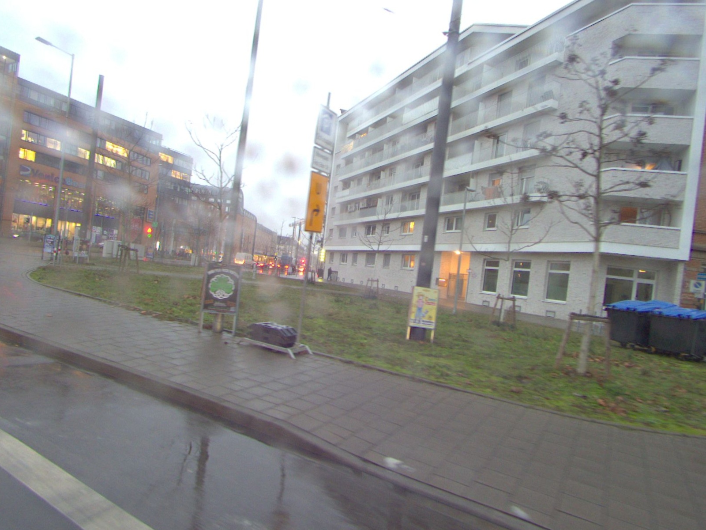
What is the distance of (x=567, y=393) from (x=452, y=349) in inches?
125

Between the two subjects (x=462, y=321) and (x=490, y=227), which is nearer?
(x=462, y=321)

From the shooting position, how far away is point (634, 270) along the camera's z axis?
24.7m

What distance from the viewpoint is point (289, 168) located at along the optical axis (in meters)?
6.78

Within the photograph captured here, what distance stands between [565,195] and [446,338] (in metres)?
4.65

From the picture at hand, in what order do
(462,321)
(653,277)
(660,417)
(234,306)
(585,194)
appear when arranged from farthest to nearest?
(653,277) → (462,321) → (234,306) → (585,194) → (660,417)

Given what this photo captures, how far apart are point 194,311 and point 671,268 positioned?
2524 centimetres

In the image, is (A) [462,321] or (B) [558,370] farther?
(A) [462,321]

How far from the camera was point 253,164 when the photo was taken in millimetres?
6557

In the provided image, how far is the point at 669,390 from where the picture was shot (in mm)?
7926

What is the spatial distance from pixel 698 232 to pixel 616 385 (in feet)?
69.7

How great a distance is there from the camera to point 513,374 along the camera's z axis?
25.0 feet

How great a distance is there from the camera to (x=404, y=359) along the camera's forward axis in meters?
7.75

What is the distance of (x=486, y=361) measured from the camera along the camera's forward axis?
8734 mm

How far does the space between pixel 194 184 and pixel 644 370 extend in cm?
1156

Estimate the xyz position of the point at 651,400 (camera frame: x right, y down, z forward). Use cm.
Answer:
(455, 200, 678)

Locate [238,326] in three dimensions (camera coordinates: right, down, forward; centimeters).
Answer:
(-224, 115, 841)

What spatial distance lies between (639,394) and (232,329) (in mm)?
6992

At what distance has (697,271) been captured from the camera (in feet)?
76.0

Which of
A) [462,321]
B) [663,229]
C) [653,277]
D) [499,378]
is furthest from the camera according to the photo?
[653,277]

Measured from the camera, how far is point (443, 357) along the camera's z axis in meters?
8.63

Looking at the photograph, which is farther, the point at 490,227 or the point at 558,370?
the point at 490,227

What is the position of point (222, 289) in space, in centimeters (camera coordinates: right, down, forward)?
(-242, 44, 796)
